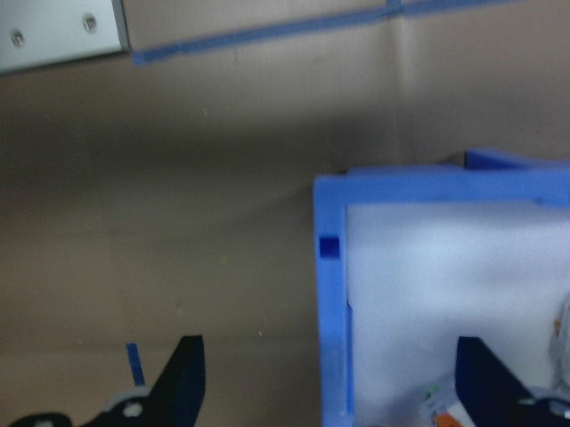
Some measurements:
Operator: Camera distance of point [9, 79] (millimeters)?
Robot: 282 mm
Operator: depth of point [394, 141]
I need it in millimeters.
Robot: 262 mm
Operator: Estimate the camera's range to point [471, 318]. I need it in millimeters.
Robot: 262 mm
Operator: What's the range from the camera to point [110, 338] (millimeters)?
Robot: 315 mm
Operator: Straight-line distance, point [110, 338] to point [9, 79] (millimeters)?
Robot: 199 mm
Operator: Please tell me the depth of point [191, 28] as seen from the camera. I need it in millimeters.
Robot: 261 mm
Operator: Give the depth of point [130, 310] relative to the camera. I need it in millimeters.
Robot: 308 mm
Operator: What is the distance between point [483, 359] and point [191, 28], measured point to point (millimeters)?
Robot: 245 mm
